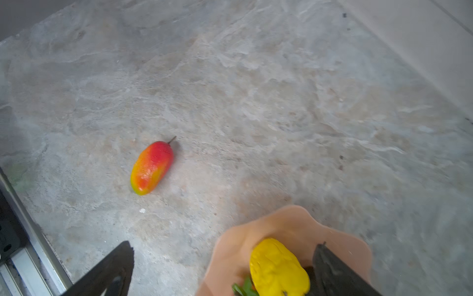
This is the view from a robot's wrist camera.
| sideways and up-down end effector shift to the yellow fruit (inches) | right: 2.4, down: 4.7 |
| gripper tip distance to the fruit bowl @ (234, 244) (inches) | 7.0 |
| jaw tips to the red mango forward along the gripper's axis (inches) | 6.1 |
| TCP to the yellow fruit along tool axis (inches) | 2.0 |
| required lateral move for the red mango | left |
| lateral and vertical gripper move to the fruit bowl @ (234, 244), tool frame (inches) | right: 0.3, down: 5.5 |
